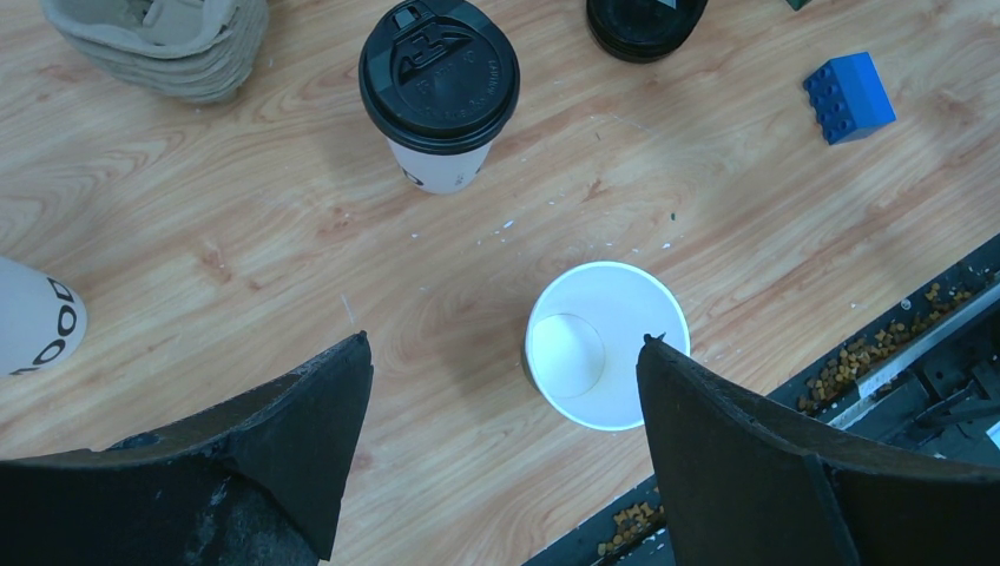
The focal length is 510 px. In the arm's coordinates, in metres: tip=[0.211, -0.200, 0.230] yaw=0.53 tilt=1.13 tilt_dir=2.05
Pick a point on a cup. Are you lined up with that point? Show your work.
Cup: pixel (43, 313)
Going straight down, the gripper lands at: (470, 384)
Offset right in the image ~ -0.251 m
Offset up in the image ~ 0.033 m
Image right, in the arm's axes = (cos(yaw), sin(yaw)) = (cos(0.53), sin(0.53)) = (0.863, 0.506)
Image up, in the arm's axes = (-sin(yaw), cos(yaw)) = (-0.506, 0.863)
Move = offset right * image right + offset up * image up = -0.251 * (0.863, 0.506) + 0.033 * (-0.506, 0.863) = (-0.233, -0.099) m
New position = tip + move = (0.211, -0.200) + (-0.233, -0.099) = (-0.022, -0.299) m
Distance to move = sqrt((-0.233)**2 + (-0.099)**2) = 0.253 m
Lined up (within 0.02 m)? 0.253 >= 0.02, so no
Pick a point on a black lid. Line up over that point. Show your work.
Black lid: pixel (439, 73)
Going straight down, the gripper lands at: (470, 384)
Offset right in the image ~ -0.026 m
Offset up in the image ~ 0.159 m
Image right, in the arm's axes = (cos(yaw), sin(yaw)) = (cos(0.53), sin(0.53)) = (0.863, 0.506)
Image up, in the arm's axes = (-sin(yaw), cos(yaw)) = (-0.506, 0.863)
Move = offset right * image right + offset up * image up = -0.026 * (0.863, 0.506) + 0.159 * (-0.506, 0.863) = (-0.103, 0.124) m
New position = tip + move = (0.211, -0.200) + (-0.103, 0.124) = (0.108, -0.076) m
Distance to move = sqrt((-0.103)**2 + 0.124**2) = 0.161 m
Lined up to begin with (within 0.02 m)? 0.161 >= 0.02, so no
